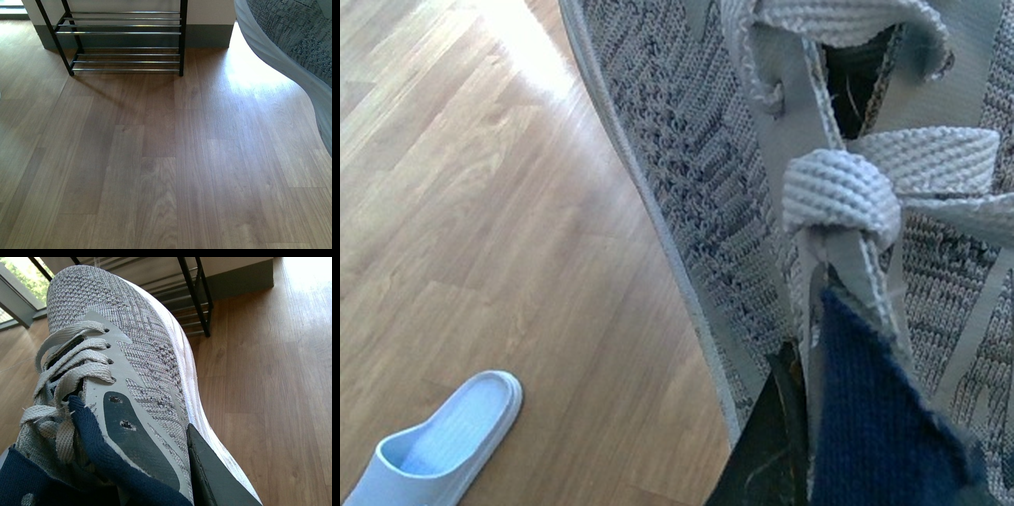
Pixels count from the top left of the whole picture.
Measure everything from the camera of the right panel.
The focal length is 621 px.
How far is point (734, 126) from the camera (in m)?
0.101
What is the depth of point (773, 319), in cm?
10.0
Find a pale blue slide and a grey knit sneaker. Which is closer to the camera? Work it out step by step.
Pale blue slide: at (418, 475), depth ≈ 63.1 cm
Grey knit sneaker: at (675, 125), depth ≈ 11.2 cm
Depths: 11.2 < 63.1
Answer: grey knit sneaker
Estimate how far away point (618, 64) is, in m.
0.116
